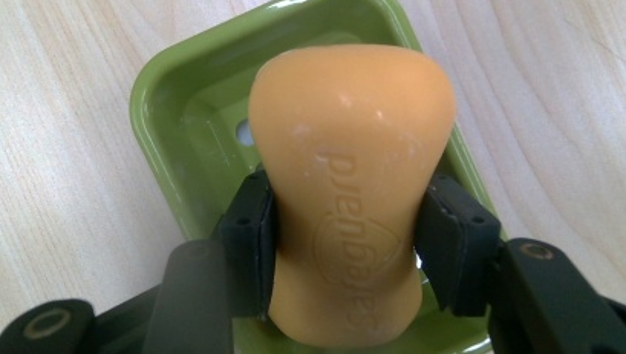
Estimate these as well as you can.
**What's the range from the camera to the orange soap bar at pixel (351, 181), in mm? Number only.**
72

**What's the range from the camera to the spot at pixel (391, 264), in mm? Number only.**
81

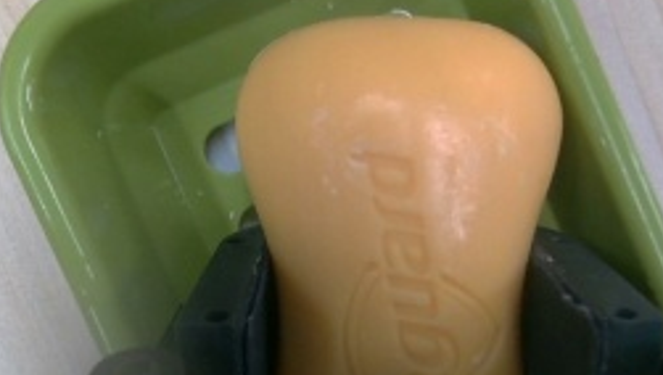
**What's the range from the camera to the dish at pixel (67, 133), in mm? Number only.**
95

**What's the range from the camera to the spot at pixel (635, 38), in mm? Number only.**
133

